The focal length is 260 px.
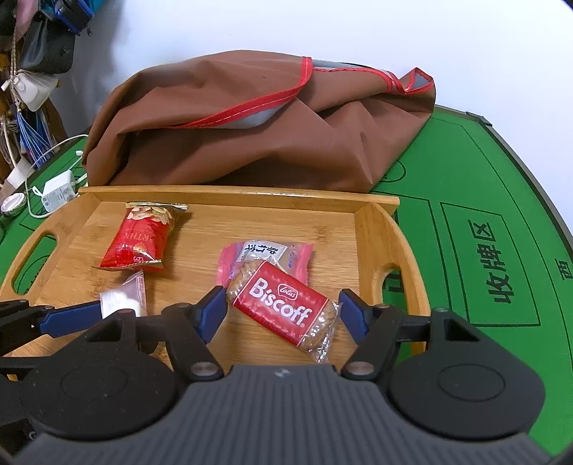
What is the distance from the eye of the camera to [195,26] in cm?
52.7

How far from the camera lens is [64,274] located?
0.645 feet

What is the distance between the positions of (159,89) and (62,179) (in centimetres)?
21.1

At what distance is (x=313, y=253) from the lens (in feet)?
0.693

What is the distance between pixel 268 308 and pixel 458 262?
0.599 ft

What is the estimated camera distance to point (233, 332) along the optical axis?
0.164m

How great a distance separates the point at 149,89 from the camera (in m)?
0.250

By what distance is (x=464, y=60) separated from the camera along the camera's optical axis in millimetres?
431

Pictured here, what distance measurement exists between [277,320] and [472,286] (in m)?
0.176

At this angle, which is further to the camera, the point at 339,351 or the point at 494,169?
the point at 494,169

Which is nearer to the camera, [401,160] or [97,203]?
[97,203]

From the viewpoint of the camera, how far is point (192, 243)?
0.222 meters

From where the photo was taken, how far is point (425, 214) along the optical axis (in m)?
0.257

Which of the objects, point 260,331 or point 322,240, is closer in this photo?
point 260,331

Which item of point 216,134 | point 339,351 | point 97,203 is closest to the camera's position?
point 339,351

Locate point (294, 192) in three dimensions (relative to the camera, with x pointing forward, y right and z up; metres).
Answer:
(0.241, 0.011, 0.032)

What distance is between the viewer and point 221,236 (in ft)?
0.744

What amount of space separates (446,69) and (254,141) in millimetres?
572

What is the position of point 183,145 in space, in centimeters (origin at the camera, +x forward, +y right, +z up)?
(24.3, -9.7, 8.2)

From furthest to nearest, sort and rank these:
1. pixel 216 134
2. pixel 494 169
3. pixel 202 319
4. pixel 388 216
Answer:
pixel 494 169 > pixel 216 134 > pixel 388 216 > pixel 202 319

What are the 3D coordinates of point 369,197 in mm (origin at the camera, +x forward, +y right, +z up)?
(233, 79, 28)

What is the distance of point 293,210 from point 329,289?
89 millimetres
